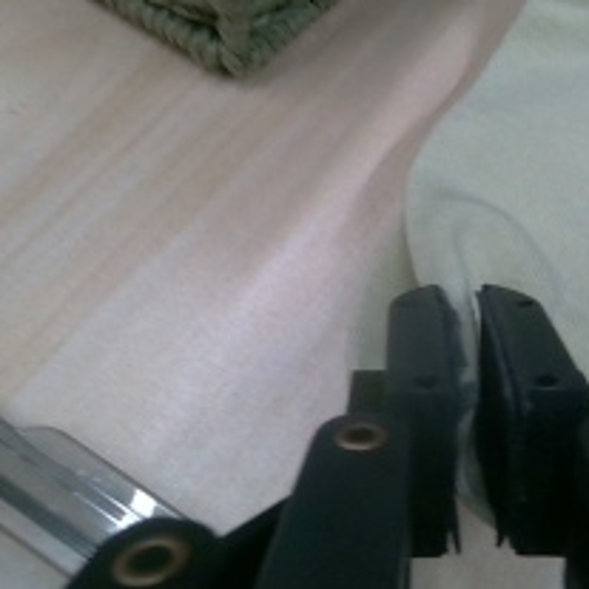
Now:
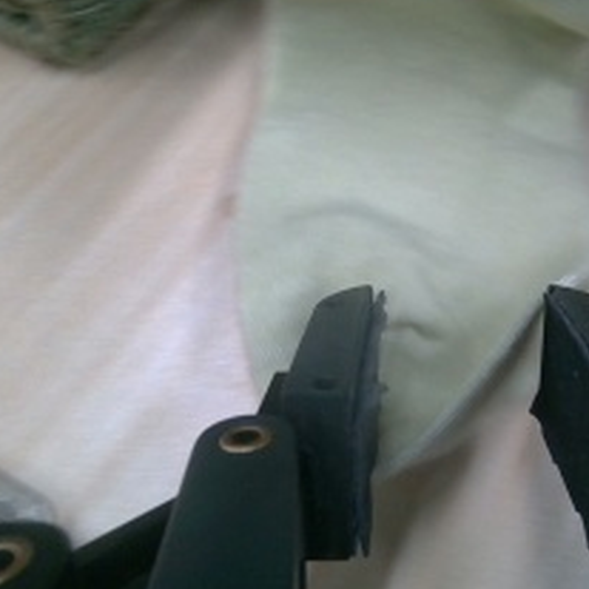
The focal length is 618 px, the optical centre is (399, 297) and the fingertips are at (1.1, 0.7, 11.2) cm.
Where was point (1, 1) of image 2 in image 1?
[178, 6]
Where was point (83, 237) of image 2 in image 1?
[255, 261]
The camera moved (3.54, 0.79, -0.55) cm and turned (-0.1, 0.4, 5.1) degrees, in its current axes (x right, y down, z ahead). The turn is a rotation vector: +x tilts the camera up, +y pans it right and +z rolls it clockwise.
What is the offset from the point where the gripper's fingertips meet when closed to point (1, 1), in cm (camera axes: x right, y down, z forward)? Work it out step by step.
Match in image 1: (178, 6)
Lens distortion: small
Without the rotation = (178, 6) rotated by (0.1, -0.4, -5.1) degrees = (148, 25)
Parallax in x = 148 - 1 = 147 px
Pixels from centre = 148 - 399 = -251 px
Depth = (focal length * move right - pixels from centre * move ahead) / parallax = (618 * 3.54 - (-251) * (-0.55)) / 147 = (2187.72 - 138.05) / 147 = 2049.67 / 147 = 13.9 cm
Right of the camera ~ -9.1 cm
Down from the camera ~ -6.7 cm
From the fingertips = (right, down, depth) - fingertips = (-9.1, -6.7, 13.9) - (1.1, 0.7, 11.2) = (-10.2, -7.4, 2.7) cm
Between the fingers? no
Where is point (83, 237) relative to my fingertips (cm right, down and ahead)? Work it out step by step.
Match in image 1: (255, 261)
Lens distortion: small
Without the rotation = (255, 261) rotated by (0.1, -0.4, -5.1) degrees = (248, 273)
Parallax in x = 248 - 83 = 165 px
Pixels from centre = 248 - 399 = -151 px
Depth = (focal length * move right - pixels from centre * move ahead) / parallax = (618 * 3.54 - (-151) * (-0.55)) / 165 = (2187.72 - 83.05) / 165 = 2104.67 / 165 = 12.8 cm
Right of the camera = (x - centre x) * depth / focal length = (83 - 399) * 12.8 / 618 = -6.5 cm
Down from the camera = (y - centre y) * depth / focal length = (237 - 297) * 12.8 / 618 = -1.2 cm
From the fingertips = (right, down, depth) - fingertips = (-6.5, -1.2, 12.8) - (1.1, 0.7, 11.2) = (-7.6, -1.9, 1.6) cm
Between the fingers? no
